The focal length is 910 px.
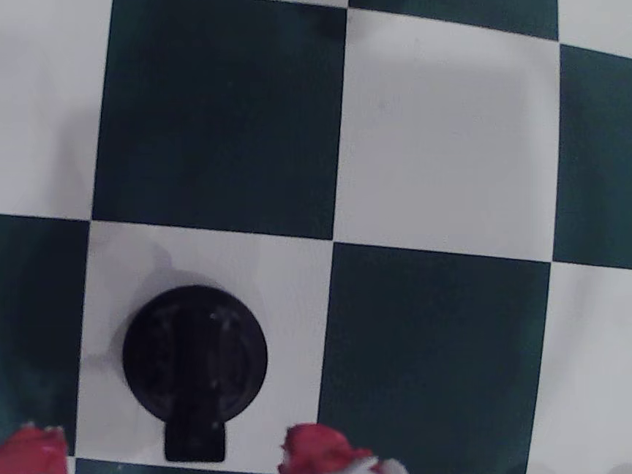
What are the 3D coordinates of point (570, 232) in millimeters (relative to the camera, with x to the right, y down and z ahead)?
(43, -1, 146)

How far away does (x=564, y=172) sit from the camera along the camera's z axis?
14.6cm

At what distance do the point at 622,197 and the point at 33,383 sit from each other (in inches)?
4.04

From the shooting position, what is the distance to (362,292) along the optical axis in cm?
14.1

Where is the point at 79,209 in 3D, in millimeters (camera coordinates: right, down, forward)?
(-36, -4, 135)

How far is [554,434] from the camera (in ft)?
0.48

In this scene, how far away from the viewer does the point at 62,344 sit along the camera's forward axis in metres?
0.14

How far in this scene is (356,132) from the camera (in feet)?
0.46

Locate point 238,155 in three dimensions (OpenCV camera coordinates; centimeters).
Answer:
(-1.2, -1.3, 13.8)

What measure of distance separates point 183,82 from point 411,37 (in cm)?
3.7

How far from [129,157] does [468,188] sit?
0.176 feet

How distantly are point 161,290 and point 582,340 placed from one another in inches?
2.78

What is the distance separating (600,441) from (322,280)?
58 millimetres

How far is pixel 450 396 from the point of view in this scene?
143mm

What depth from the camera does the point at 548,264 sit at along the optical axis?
14.5 centimetres

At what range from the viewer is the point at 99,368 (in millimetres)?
135

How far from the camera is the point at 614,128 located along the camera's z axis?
147 millimetres
